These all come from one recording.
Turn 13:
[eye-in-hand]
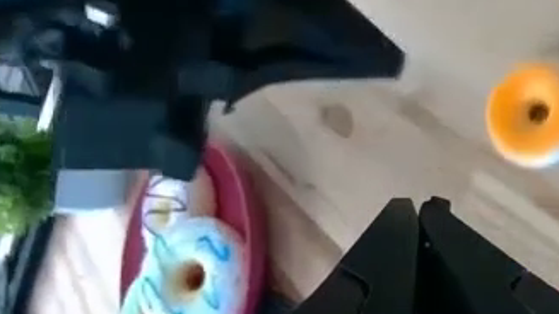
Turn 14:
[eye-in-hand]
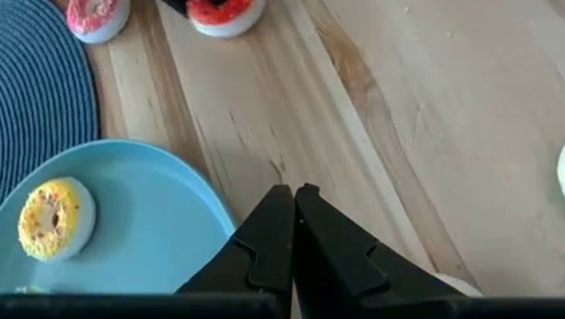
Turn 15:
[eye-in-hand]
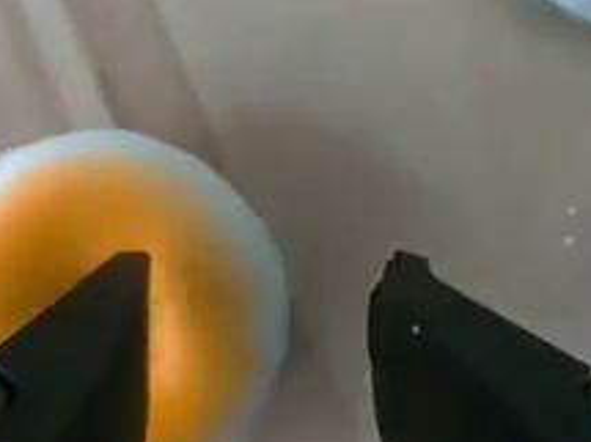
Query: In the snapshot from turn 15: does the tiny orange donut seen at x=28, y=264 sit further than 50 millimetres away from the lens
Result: Yes.
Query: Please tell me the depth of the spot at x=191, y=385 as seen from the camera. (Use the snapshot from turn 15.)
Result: About 117 millimetres.
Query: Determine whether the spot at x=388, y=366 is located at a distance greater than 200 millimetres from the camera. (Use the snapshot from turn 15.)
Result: No.
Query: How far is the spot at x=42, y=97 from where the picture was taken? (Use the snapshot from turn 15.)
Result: About 129 millimetres.
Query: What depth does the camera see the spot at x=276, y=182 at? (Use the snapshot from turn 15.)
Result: About 133 millimetres.
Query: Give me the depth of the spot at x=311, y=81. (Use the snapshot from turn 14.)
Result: About 239 millimetres.
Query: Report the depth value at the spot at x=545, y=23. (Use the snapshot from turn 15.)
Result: About 134 millimetres.
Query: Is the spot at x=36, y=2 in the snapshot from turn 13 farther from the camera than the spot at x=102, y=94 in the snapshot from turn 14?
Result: No.
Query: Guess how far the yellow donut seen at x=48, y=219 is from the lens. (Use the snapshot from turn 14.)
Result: About 244 millimetres.
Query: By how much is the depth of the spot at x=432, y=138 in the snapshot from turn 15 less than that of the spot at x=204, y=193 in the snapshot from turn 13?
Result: 306 millimetres.
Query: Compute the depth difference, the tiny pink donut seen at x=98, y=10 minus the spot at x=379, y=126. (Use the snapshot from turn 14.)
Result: About 62 millimetres.
